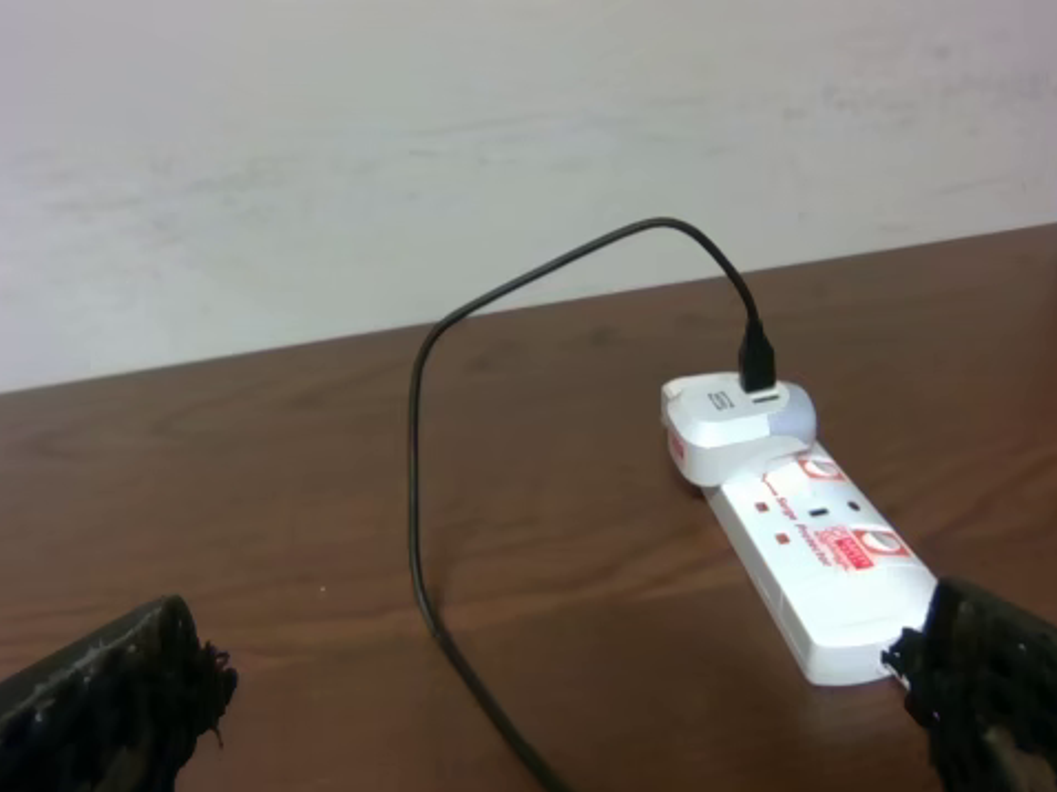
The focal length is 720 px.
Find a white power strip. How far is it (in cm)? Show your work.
Location: (843, 578)
Edges: (763, 600), (893, 529)
Size in pixels = √((893 − 763)² + (600 − 529)²) = 148 px
Real size ≈ 6.4 cm
Distance = focal length × real size ÷ size in pixels = 720 × 6.4 ÷ 148 = 31.1 cm
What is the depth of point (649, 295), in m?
0.614
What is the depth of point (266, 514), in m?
0.415
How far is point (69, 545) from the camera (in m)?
0.411
